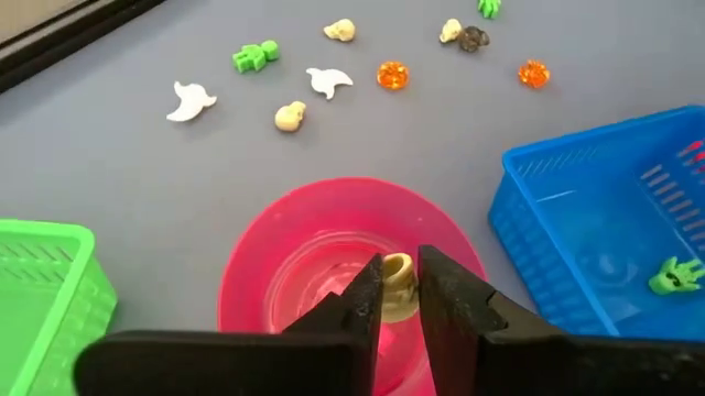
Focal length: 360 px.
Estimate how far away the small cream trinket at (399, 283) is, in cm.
9.5
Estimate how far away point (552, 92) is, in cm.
29.6
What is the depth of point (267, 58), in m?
0.273
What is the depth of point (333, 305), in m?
0.069
